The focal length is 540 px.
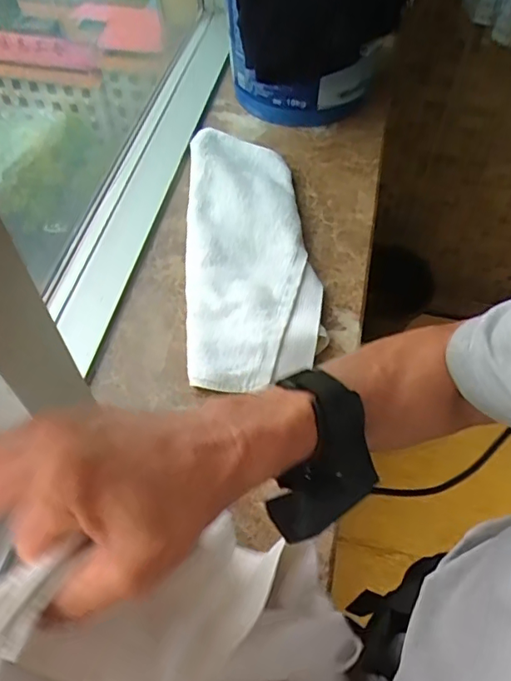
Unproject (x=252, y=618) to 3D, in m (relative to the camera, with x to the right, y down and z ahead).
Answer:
(-0.002, 0.187, 0.363)

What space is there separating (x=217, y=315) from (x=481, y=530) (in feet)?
1.082

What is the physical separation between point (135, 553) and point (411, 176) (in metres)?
1.218

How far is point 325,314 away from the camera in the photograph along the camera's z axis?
622 mm

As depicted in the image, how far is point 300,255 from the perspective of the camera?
63.3cm

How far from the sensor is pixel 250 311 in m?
0.585

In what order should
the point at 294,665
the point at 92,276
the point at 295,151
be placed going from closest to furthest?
the point at 294,665 < the point at 92,276 < the point at 295,151

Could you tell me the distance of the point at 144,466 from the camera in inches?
9.74

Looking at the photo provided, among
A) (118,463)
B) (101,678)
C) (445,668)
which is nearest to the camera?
(118,463)

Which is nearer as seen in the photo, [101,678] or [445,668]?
[101,678]

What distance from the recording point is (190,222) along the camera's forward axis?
0.655 metres

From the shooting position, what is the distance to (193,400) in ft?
1.845

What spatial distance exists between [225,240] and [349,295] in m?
0.160

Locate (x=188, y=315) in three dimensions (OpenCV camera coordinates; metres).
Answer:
(-0.075, -0.027, 0.602)

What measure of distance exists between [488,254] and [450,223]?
0.172 m

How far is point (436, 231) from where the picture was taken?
1.437m

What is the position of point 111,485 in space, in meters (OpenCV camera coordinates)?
(-0.064, 0.065, 0.239)

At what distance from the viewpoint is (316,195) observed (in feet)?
2.385

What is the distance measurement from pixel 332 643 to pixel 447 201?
1.174 metres

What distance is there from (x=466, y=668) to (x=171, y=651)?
0.571 ft

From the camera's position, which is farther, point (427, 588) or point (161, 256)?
point (161, 256)

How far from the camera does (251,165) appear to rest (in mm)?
700

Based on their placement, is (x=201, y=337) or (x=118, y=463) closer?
(x=118, y=463)
